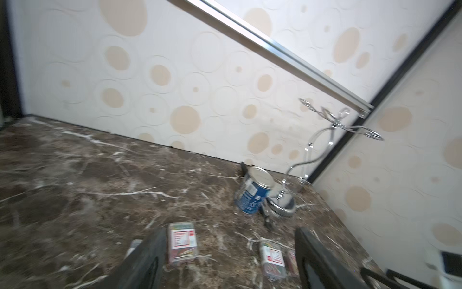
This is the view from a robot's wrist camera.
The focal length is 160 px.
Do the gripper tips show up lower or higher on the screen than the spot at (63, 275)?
higher
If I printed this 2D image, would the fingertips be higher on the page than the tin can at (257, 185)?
no
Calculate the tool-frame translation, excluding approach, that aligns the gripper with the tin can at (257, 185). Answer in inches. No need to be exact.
3 to the right; 8 down
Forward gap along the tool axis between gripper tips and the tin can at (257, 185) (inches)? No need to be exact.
11
